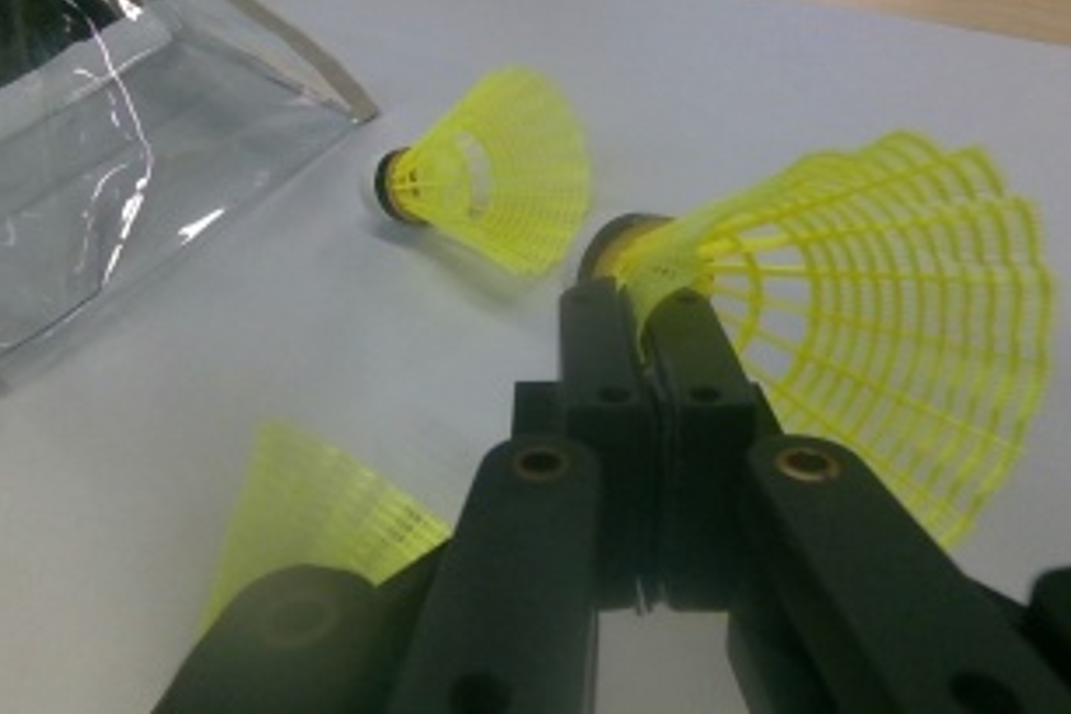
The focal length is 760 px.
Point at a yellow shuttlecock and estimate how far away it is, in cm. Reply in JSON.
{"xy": [491, 180], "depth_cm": 26.1}
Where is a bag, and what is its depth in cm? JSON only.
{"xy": [71, 99], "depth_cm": 42.2}
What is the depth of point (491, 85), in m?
0.235
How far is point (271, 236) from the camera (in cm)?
29.8
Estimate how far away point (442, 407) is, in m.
0.221
